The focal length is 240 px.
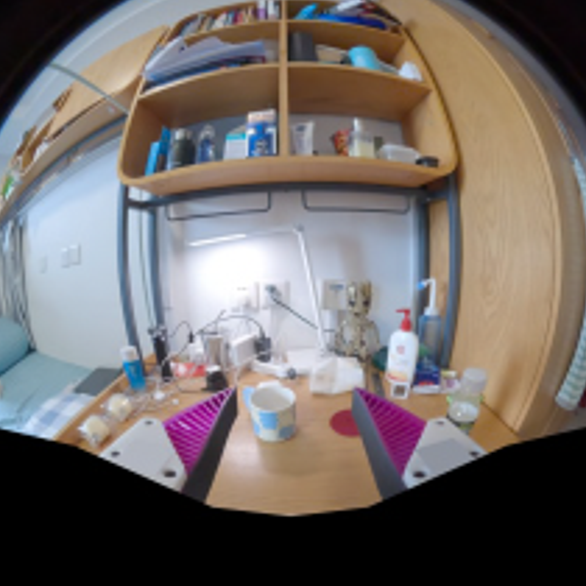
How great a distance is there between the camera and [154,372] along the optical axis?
0.614 metres

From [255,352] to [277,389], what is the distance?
0.251 meters

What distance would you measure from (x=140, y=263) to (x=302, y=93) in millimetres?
739

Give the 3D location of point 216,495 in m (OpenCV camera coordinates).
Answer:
(-0.116, 0.308, 0.256)

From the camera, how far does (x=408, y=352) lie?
0.519 metres

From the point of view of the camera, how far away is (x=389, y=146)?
0.469m

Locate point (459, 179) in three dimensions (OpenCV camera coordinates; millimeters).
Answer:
(432, -295, 469)

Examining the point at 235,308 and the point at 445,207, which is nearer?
the point at 445,207

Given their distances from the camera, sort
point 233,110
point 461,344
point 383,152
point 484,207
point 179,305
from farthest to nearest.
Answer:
point 179,305 > point 233,110 > point 461,344 > point 383,152 > point 484,207

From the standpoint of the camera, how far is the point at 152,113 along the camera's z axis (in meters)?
0.467

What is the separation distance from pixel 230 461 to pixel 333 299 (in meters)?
0.508

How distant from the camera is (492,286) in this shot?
0.404 metres

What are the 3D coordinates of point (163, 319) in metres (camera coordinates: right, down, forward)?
(-0.444, 0.090, 0.748)

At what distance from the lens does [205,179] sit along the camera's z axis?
1.664 ft

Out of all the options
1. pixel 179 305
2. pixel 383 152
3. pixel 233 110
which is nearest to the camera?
pixel 383 152

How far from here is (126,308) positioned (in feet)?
1.826

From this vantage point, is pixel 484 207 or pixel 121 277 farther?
pixel 121 277

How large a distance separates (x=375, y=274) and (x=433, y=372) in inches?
13.97

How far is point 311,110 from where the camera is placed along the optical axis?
0.605 meters

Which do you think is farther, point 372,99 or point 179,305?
point 179,305

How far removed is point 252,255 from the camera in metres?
0.734

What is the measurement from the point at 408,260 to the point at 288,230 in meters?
0.403

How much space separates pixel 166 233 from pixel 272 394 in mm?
619
